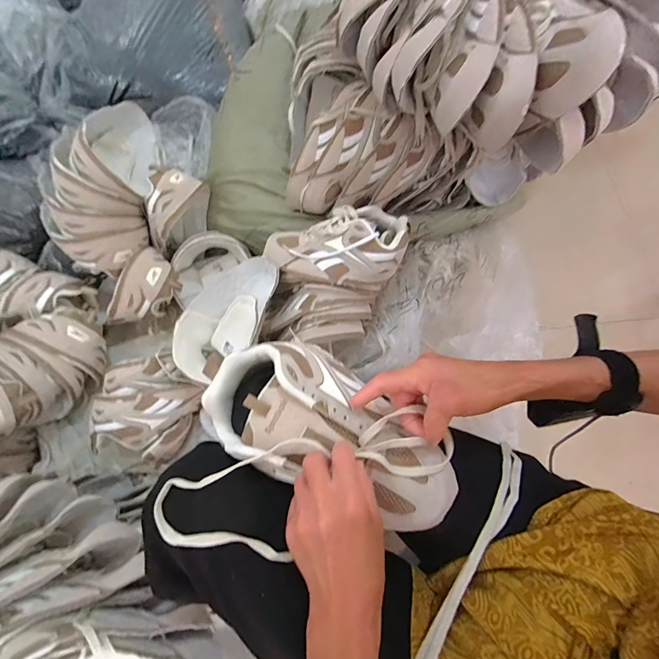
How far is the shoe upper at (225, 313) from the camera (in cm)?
62.6
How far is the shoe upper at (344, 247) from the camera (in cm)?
57.5
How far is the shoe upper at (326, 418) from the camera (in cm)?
33.5
